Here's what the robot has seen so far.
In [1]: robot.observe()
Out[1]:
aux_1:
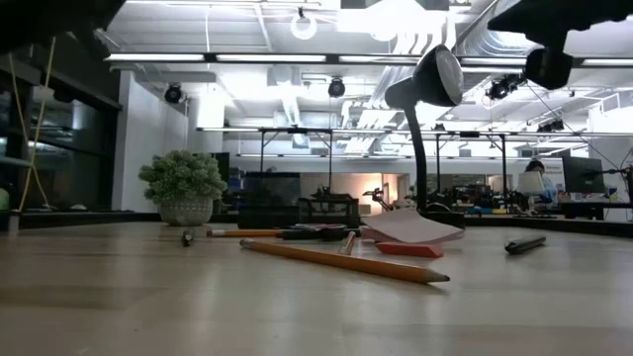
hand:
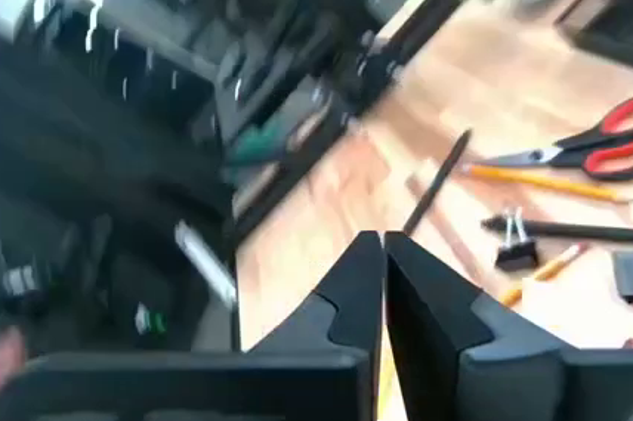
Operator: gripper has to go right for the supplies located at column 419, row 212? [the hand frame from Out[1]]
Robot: yes
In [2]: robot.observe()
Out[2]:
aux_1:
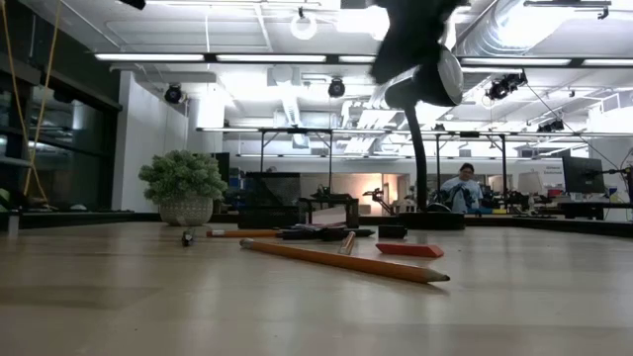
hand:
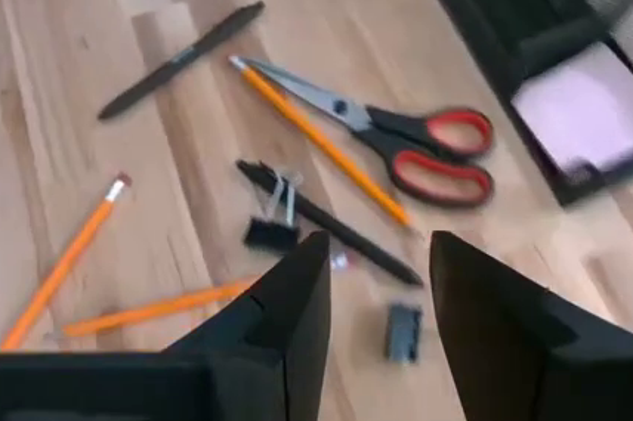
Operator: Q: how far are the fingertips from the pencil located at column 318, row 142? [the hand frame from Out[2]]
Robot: Something like 8.6 inches.
